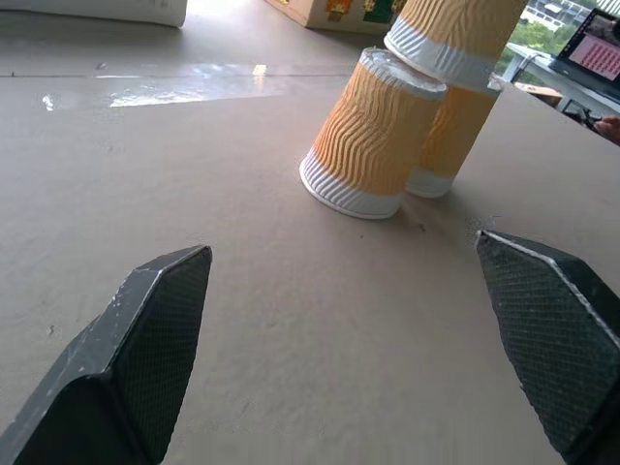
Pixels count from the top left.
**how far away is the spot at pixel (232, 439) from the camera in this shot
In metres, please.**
It's about 0.130 metres away.

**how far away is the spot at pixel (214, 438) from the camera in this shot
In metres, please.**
It's about 0.128 metres away.

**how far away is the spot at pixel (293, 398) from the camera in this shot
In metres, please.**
It's about 0.148 metres away.

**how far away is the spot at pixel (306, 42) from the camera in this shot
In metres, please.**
It's about 0.501 metres away.

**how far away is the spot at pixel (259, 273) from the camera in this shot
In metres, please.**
It's about 0.190 metres away.

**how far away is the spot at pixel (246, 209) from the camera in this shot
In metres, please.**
It's about 0.223 metres away.

